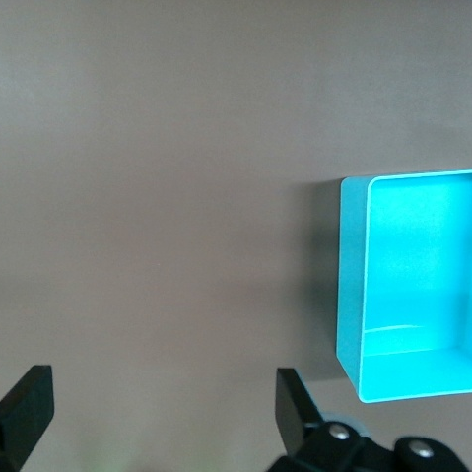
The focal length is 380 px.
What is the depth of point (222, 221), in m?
0.57
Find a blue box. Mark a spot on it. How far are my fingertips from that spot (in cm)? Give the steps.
Where the fingertips would meet: pixel (168, 375), depth ≈ 16.4 cm
Blue box: pixel (422, 277), depth ≈ 60.7 cm
Ahead = object depth - fingertip depth = 60.7 - 16.4 = 44.3 cm
Right of the fingertips ≈ 37.7 cm
Down from the fingertips ≈ 0.5 cm
Distance = sqrt(ahead^2 + right^2 + down^2) = sqrt(44.3^2 + 37.7^2 + 0.5^2) = 58.2 cm
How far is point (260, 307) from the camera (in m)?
0.61
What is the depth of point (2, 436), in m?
0.11
